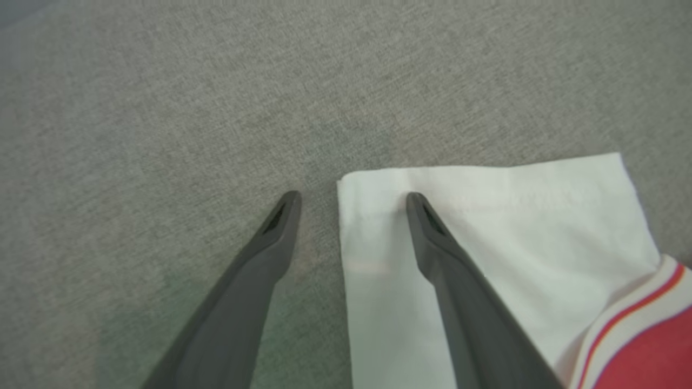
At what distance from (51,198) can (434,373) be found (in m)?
0.151

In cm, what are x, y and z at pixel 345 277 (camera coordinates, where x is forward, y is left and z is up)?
(9.7, 0.0, -3.4)

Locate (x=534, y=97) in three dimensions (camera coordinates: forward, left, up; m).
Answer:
(0.114, -0.083, 0.039)

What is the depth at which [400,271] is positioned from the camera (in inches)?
3.85

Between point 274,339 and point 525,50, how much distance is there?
0.159 m

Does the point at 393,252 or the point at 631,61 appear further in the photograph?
the point at 631,61

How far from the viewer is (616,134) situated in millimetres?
117

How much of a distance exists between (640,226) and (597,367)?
0.063m

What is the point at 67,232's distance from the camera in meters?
0.088

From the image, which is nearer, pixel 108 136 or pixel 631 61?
pixel 108 136

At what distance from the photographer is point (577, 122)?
0.115m

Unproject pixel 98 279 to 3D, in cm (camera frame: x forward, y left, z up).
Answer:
(8.7, 8.6, -3.3)

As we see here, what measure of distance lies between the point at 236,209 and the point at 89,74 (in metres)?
0.081

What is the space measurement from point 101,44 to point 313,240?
0.384ft

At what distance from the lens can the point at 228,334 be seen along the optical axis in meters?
0.061

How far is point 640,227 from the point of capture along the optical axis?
10.9 cm

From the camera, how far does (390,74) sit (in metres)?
0.108

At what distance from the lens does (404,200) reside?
0.333 ft

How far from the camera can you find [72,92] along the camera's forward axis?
0.096 m

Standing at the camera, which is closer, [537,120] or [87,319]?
[87,319]

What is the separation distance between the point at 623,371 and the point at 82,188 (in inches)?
8.76
